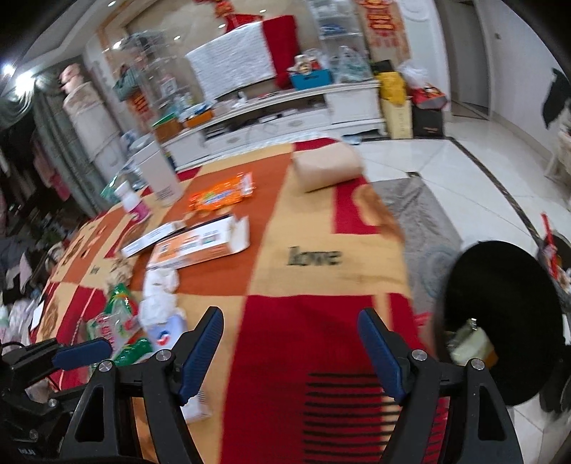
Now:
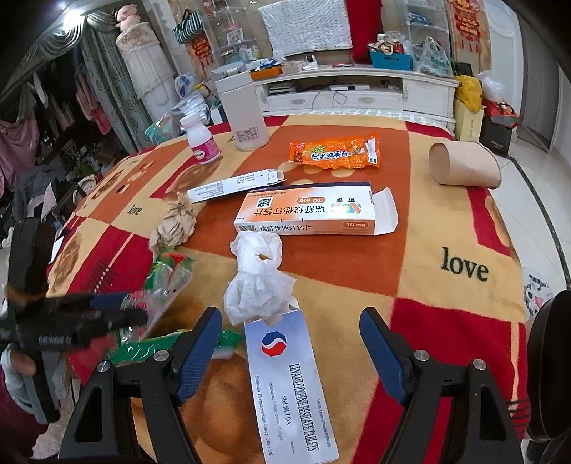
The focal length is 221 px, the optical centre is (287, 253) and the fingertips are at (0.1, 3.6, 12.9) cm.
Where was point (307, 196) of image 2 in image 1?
[189, 237]
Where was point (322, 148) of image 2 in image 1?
[212, 193]
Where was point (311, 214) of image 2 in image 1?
[190, 249]
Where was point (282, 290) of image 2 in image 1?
[167, 303]
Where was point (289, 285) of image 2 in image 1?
[172, 299]
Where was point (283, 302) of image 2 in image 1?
[170, 312]
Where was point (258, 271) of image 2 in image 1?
[152, 294]
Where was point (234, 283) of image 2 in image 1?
[142, 305]
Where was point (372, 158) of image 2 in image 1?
[246, 190]
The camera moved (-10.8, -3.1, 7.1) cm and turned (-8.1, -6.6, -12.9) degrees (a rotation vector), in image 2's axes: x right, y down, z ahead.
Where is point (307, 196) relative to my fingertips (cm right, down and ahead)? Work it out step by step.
In image 1: (189, 237)
Lens distortion: too large to triangulate
Estimated depth ≈ 21.2 cm
Right of the camera ≈ 2.0 cm
Down from the camera ≈ -5.6 cm
Offset = (right, down, depth) - fingertips = (2.0, -5.6, 21.2) - (0.1, 3.6, 12.9) = (1.9, -9.2, 8.3) cm
Would the fingertips close on that exact spot? no
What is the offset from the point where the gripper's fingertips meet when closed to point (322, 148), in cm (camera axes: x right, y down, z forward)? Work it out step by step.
In image 1: (212, 193)
Lens distortion: too large to triangulate
Estimated depth ≈ 28.7 cm
Right of the camera ≈ 5.0 cm
Down from the camera ≈ -15.1 cm
Offset = (right, down, depth) - fingertips = (5.0, -15.1, 28.7) - (0.1, 3.6, 12.9) = (4.9, -18.7, 15.8) cm
Would the fingertips close on that exact spot? no
